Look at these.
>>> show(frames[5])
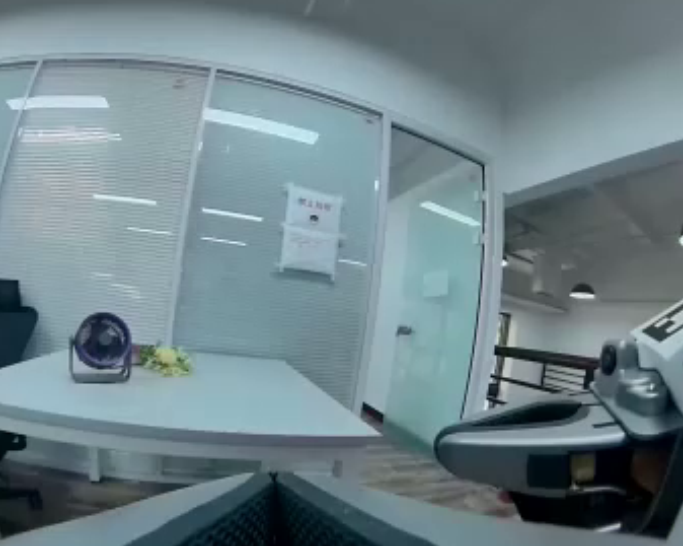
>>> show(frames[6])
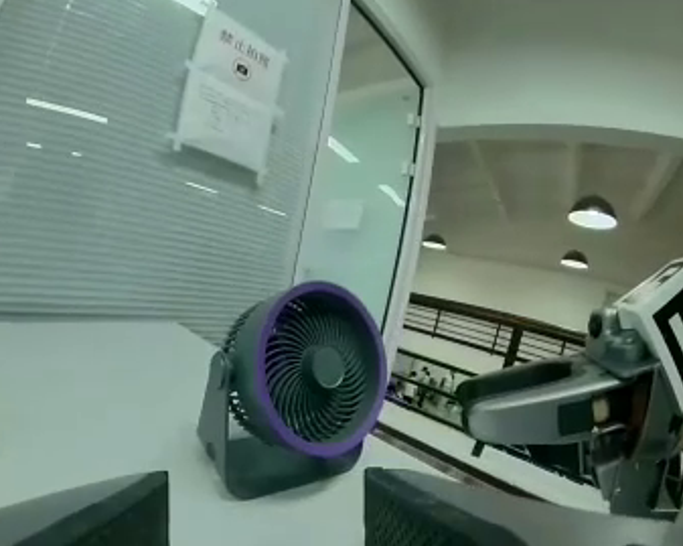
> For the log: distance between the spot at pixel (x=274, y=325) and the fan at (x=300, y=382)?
5cm.
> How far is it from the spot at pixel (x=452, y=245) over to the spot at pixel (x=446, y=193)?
71cm.
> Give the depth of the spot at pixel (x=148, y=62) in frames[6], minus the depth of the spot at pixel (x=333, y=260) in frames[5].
-114cm.
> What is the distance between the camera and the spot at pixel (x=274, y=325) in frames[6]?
24cm.
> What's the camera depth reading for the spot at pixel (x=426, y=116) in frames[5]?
224cm.
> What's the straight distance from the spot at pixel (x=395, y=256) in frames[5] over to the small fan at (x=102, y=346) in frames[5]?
256cm.
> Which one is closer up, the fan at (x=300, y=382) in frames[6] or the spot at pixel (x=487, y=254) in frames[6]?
The fan at (x=300, y=382) in frames[6].
